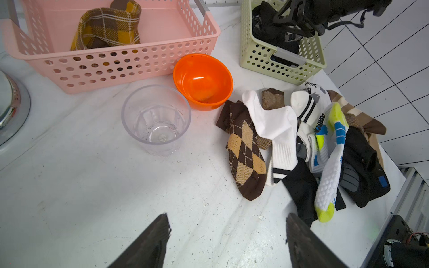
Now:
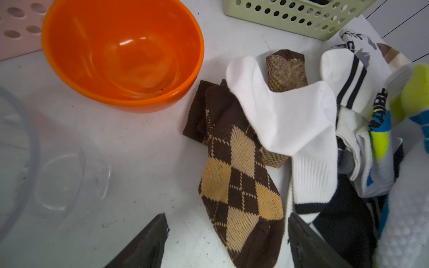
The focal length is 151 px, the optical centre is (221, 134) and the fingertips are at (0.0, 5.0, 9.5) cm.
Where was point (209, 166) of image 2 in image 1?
[232, 136]
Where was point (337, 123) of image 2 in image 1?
[298, 129]
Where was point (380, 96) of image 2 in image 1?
[321, 117]
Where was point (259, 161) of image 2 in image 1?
[254, 141]
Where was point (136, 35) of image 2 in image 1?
[200, 75]
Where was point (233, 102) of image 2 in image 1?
[244, 110]
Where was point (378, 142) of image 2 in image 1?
[318, 140]
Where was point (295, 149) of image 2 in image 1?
[273, 136]
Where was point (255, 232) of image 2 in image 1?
[251, 178]
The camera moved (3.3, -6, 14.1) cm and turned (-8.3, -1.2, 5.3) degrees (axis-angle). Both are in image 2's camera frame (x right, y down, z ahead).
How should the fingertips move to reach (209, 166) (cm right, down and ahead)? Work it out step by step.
Match in image 1: (232, 136)
Lens distortion: small
Corrected for the turn = (232, 136) rotated by (8.3, 1.2, -5.3) degrees = (234, 113)
Disparity in y = 113 − 166 = -53 px
Pixels from centre = 113 − 134 = -21 px
Depth = (focal length × move down − pixels from centre × move ahead) / disparity = (151 × (-6) − (-21) × 14.1) / (-53) = (-906 − (-296.1)) / (-53) = -609.9 / (-53) = 11.5 cm
Right of the camera = (x − centre x) × depth / focal length = (209 − 221) × 11.5 / 151 = -0.9 cm
Down from the camera = (y − centre y) × depth / focal length = (166 − 134) × 11.5 / 151 = 2.4 cm
Offset = (right, down, depth) − fingertips = (-0.9, 2.4, 11.5) − (0.0, 5.0, 9.5) = (-0.9, -2.6, 2.0) cm
Would closing now pinch that exact spot? no
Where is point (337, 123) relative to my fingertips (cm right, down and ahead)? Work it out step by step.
Match in image 1: (298, 129)
Lens distortion: small
Corrected for the turn = (298, 129) rotated by (8.3, 1.2, -5.3) degrees = (302, 99)
Disparity in x = 302 − 337 = -35 px
Pixels from centre = 302 − 221 = 81 px
Depth = (focal length × move right − pixels from centre × move ahead) / disparity = (151 × 3.3 − 81 × 14.1) / (-35) = (498.3 − 1142.1) / (-35) = -643.8 / (-35) = 18.4 cm
Right of the camera = (x − centre x) × depth / focal length = (337 − 221) × 18.4 / 151 = 14.1 cm
Down from the camera = (y − centre y) × depth / focal length = (123 − 134) × 18.4 / 151 = -1.3 cm
Offset = (right, down, depth) − fingertips = (14.1, -1.3, 18.4) − (0.0, 5.0, 9.5) = (14.1, -6.3, 8.9) cm
Would closing now pinch that exact spot? no
